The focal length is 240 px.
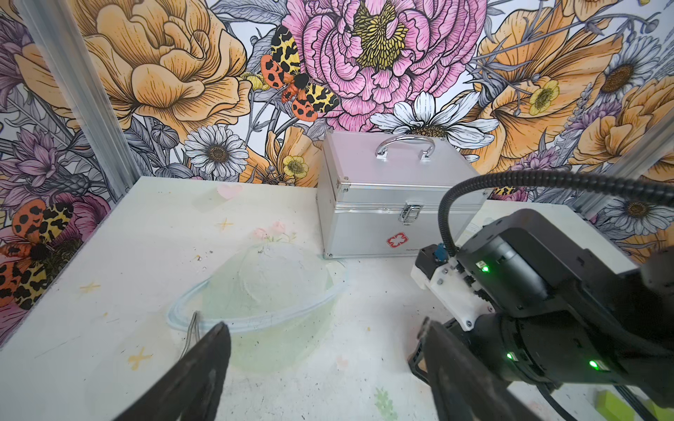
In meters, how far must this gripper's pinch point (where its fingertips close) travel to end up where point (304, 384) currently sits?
0.255

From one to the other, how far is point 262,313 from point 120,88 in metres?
0.446

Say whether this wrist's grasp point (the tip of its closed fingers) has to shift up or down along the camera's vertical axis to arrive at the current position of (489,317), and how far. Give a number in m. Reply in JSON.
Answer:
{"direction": "down", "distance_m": 0.058}

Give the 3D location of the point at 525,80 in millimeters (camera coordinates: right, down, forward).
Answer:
(389, -225, 466)

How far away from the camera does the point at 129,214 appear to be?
43.5cm

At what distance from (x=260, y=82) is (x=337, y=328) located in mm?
410

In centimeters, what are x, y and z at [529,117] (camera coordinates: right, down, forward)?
(44.0, -17.4, 51.8)

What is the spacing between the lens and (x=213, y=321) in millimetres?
327

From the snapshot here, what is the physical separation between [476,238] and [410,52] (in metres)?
0.347

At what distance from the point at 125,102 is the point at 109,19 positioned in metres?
0.125

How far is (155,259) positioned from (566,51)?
2.624 ft

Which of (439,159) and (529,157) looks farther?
(529,157)

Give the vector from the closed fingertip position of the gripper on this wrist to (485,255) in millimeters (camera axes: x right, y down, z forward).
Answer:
(125, -12, 94)

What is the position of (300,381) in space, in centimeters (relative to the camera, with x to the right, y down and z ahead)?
(-3.5, 20.7, 29.2)

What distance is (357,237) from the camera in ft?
1.307

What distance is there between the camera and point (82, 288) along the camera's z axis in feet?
1.093

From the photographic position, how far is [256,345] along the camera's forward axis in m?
0.314

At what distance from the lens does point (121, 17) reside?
1.183 ft

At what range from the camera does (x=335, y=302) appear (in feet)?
1.215

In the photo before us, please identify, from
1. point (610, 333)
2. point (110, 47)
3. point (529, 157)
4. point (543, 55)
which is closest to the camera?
point (610, 333)

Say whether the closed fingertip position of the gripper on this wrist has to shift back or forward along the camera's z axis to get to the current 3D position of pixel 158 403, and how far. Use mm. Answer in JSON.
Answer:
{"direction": "back", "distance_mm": 34}

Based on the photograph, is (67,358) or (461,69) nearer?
(67,358)

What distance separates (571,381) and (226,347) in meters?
0.248

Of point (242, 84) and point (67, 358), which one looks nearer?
point (67, 358)

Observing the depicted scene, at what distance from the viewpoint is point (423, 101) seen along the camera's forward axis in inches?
18.70

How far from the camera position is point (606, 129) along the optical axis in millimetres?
551

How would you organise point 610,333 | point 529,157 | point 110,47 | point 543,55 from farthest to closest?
1. point 529,157
2. point 543,55
3. point 110,47
4. point 610,333
